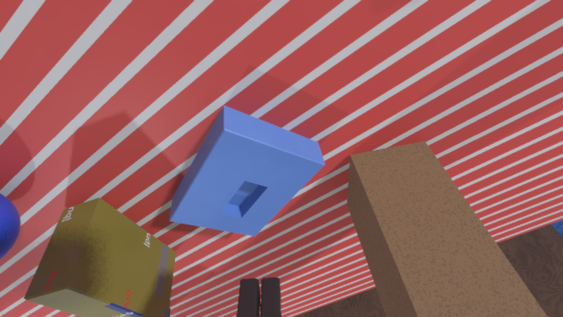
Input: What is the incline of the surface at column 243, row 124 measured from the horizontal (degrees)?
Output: about 90 degrees
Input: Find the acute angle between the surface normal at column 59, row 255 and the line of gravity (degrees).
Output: about 90 degrees
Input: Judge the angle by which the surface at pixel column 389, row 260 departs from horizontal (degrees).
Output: about 89 degrees
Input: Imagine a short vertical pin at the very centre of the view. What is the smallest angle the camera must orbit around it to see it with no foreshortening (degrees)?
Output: about 43 degrees
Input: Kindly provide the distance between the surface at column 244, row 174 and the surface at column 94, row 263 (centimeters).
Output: about 8 centimetres
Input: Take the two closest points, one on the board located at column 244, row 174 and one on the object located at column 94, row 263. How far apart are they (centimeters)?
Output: about 3 centimetres
